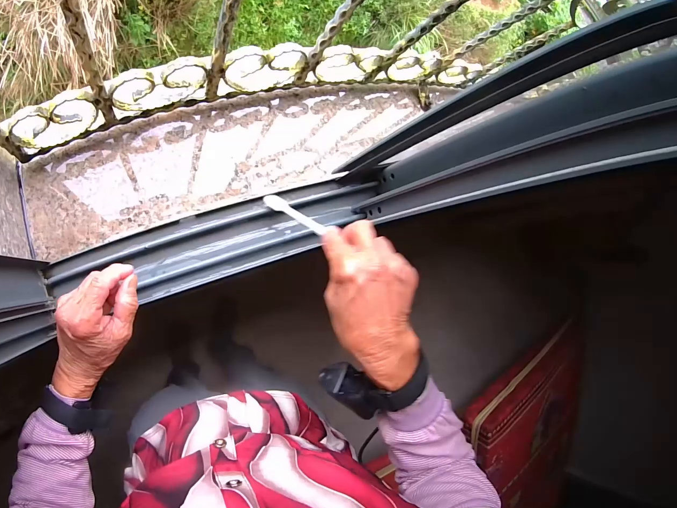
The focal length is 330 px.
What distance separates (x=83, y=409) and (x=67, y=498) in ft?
0.316

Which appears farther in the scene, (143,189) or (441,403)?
(143,189)

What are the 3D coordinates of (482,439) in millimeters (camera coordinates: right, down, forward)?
(658, 734, 1135)

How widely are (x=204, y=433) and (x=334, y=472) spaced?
0.524ft

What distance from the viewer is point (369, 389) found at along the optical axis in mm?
277

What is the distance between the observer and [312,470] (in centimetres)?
22.5

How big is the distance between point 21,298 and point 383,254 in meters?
0.338

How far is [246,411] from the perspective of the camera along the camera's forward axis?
0.328m

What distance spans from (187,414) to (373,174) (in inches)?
15.29

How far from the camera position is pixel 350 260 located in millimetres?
254

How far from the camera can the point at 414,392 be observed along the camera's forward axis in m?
0.265

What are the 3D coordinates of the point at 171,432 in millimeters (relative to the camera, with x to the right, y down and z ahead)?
(-186, 210, 305)

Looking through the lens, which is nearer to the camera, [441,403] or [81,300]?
[81,300]

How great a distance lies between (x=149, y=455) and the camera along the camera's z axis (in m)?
0.287

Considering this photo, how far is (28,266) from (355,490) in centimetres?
37.7

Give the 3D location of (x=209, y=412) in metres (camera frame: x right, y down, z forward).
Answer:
(-0.141, 0.183, 0.325)

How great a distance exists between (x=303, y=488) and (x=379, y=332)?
13.4 centimetres

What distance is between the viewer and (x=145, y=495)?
16.9cm

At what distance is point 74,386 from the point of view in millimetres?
205

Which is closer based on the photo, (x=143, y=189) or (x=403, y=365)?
(x=403, y=365)

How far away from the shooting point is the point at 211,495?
0.178m
